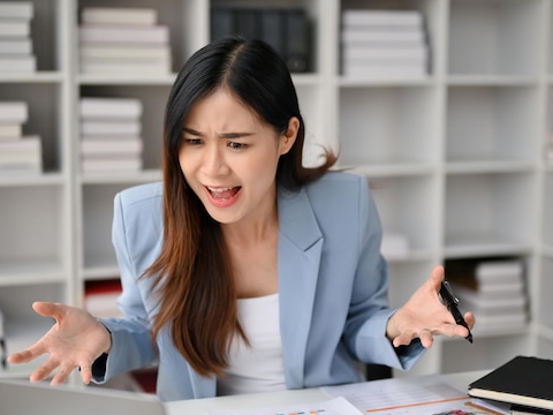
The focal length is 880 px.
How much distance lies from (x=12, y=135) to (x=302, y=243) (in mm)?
1505

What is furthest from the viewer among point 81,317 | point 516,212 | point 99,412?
point 516,212

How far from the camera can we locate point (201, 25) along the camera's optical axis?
3.09 metres

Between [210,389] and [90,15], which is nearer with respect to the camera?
[210,389]

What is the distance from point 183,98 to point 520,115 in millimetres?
2327

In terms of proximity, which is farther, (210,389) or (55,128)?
(55,128)

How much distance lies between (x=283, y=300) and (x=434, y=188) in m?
1.75

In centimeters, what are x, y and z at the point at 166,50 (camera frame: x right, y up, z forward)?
(-39, 56, 312)

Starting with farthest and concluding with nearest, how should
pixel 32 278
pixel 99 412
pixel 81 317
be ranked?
1. pixel 32 278
2. pixel 81 317
3. pixel 99 412

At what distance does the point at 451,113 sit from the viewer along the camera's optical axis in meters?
3.77

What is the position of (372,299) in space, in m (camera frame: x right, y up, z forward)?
(0.21, -0.20, 1.95)

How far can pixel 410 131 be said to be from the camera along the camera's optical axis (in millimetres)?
3613

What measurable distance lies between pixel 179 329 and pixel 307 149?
160cm

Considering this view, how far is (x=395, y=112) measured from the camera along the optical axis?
371cm

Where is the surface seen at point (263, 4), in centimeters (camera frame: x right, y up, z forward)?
(-5, 81, 349)

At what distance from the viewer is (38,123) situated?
3271mm

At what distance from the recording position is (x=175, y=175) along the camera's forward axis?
176cm

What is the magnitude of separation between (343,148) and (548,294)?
3.39 ft

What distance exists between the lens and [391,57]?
3.37 m

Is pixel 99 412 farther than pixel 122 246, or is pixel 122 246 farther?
pixel 122 246

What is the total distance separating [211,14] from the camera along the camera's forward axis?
317 cm

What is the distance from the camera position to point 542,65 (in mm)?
3526

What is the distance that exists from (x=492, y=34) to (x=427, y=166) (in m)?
0.78
